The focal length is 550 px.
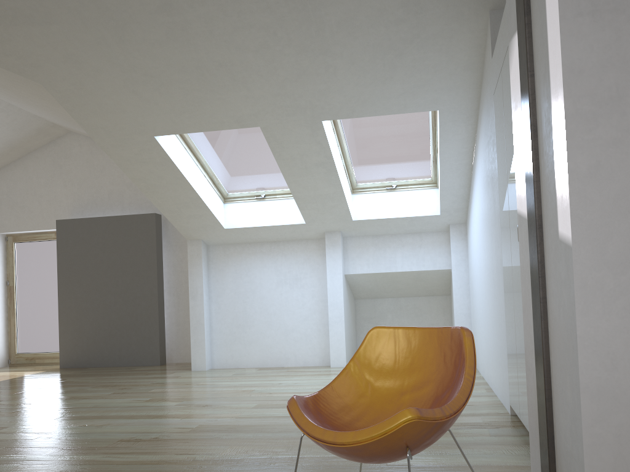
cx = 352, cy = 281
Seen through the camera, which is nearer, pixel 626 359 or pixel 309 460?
pixel 626 359

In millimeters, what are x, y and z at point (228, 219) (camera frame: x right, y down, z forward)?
(-1568, -785, 6889)

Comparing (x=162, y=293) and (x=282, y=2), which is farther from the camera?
(x=162, y=293)

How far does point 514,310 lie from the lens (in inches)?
131

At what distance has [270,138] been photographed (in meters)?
5.22

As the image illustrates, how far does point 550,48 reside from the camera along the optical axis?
144cm

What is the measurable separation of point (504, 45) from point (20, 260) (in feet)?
28.1

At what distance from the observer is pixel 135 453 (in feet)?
10.5

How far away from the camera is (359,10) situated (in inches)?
153

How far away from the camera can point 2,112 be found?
295 inches

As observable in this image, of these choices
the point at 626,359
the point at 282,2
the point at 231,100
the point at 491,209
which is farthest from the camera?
the point at 231,100

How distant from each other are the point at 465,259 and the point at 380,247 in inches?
42.6

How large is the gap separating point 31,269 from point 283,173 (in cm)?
556

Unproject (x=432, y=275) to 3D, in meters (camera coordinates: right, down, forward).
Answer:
(1.03, -0.07, 7.05)

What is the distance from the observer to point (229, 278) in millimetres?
7278

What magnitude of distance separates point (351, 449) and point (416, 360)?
65cm

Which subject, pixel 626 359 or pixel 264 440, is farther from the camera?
pixel 264 440

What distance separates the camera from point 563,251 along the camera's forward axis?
1.40 m

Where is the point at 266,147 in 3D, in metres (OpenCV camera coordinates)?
(-0.95, -1.47, 5.97)

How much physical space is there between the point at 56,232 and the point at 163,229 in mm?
1591

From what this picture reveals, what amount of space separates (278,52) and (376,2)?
872mm

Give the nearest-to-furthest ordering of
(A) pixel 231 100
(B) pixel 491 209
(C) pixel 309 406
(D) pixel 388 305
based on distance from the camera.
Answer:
(C) pixel 309 406
(B) pixel 491 209
(A) pixel 231 100
(D) pixel 388 305

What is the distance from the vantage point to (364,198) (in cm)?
664
